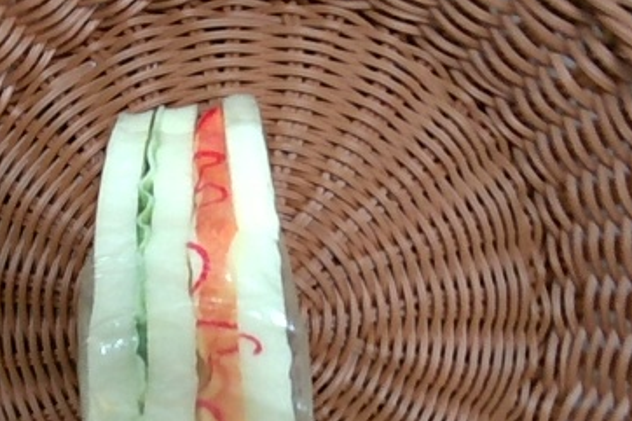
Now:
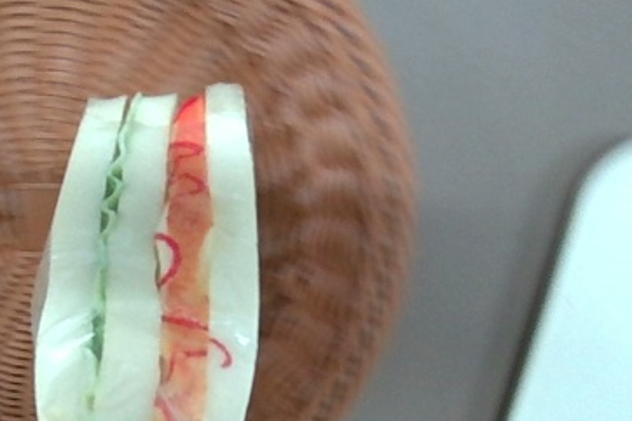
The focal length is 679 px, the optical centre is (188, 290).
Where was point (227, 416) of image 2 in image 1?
moved
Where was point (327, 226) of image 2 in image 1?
out of view
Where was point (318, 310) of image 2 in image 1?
out of view
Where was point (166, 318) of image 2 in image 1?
moved
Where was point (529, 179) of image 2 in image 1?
out of view
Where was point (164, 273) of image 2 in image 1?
moved
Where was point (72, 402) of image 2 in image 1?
moved
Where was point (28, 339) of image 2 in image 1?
out of view
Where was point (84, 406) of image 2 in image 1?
moved
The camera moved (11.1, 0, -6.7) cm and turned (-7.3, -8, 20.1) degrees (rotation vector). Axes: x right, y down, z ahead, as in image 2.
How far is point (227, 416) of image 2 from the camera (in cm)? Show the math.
Same point in image 1: it moved, so can't triangulate
Estimated depth ≈ 14.1 cm
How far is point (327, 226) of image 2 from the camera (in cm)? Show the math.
Same point in image 1: out of view, so can't triangulate
Estimated depth ≈ 28.1 cm
